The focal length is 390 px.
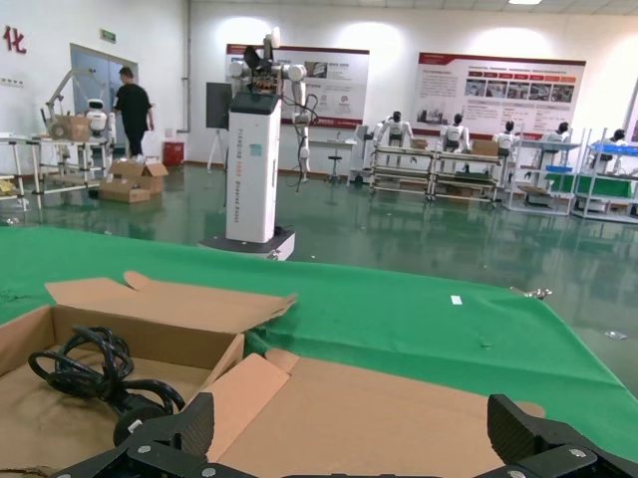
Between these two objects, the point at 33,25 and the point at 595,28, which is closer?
the point at 33,25

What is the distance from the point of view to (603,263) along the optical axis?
3712mm

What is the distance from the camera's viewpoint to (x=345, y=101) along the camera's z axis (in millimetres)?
6652

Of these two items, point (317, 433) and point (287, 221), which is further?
point (287, 221)

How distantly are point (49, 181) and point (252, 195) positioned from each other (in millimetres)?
3660

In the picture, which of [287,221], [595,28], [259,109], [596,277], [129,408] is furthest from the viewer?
[595,28]

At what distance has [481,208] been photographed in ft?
18.851

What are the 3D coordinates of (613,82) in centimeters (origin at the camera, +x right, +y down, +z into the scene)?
(459.2, -250.5, 606.4)

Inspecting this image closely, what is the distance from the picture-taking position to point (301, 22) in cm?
650.7

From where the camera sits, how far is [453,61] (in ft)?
20.751

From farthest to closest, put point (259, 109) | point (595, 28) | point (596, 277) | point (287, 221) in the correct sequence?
1. point (595, 28)
2. point (287, 221)
3. point (596, 277)
4. point (259, 109)

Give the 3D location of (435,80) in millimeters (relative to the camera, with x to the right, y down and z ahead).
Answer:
(1884, -2670, 6426)

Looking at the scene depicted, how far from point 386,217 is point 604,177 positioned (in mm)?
3225

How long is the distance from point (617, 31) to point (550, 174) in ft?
8.077

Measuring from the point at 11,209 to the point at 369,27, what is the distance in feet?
18.509

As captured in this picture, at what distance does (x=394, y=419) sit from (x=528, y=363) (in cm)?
24.6

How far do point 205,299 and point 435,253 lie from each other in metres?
3.267

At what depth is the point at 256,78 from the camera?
8.386 ft

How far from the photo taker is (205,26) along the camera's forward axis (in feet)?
22.040

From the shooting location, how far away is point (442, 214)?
5198mm

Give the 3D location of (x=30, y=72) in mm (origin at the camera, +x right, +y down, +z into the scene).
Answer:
(-3613, -2105, 4797)

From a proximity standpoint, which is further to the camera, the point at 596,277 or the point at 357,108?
the point at 357,108

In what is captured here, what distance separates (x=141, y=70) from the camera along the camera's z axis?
6.250m
